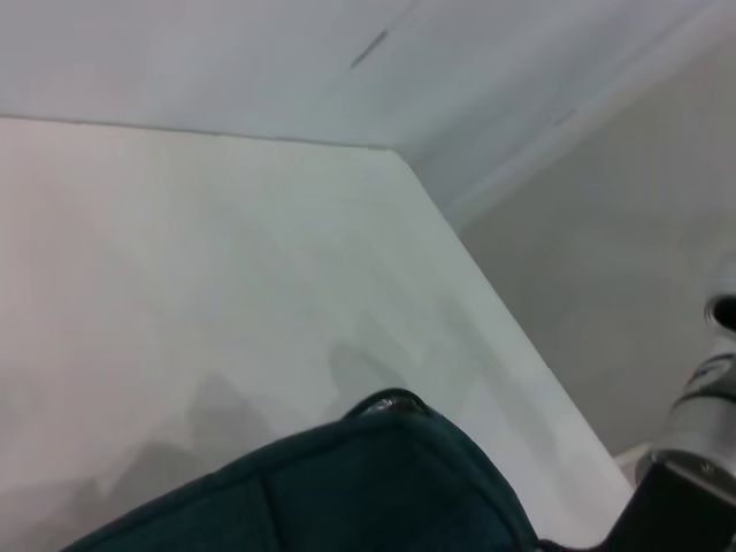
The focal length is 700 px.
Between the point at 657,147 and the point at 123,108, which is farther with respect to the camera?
the point at 657,147

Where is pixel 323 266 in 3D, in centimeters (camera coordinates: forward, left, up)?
(61.4, 3.3, 1.1)

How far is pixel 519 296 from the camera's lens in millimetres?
1594

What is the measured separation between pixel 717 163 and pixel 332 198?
1.009m

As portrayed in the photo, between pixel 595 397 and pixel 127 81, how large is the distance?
4.628 feet

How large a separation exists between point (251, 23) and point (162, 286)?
0.188 m

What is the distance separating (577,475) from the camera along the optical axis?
754mm

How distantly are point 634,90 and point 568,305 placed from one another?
1.578 ft

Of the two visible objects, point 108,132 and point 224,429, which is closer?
point 224,429

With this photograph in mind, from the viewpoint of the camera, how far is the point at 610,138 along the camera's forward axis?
56.71 inches

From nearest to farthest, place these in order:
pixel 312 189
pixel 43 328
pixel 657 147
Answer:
pixel 43 328, pixel 312 189, pixel 657 147

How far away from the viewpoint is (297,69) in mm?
567

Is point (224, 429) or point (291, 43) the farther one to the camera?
point (291, 43)

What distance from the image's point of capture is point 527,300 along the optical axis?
1591 mm

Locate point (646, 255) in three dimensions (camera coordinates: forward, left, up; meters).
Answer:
(1.468, -0.594, 0.048)

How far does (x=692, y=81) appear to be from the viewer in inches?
54.19

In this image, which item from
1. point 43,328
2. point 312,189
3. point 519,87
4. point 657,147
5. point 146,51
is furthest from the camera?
point 657,147

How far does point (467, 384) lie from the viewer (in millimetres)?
689

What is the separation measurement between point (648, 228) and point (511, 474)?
0.963 metres

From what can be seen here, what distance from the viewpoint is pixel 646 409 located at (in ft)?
5.256

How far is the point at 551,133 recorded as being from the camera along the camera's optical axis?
1.237 m

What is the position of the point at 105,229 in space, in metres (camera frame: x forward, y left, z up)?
(0.446, 0.162, 0.031)

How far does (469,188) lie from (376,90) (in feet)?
2.077
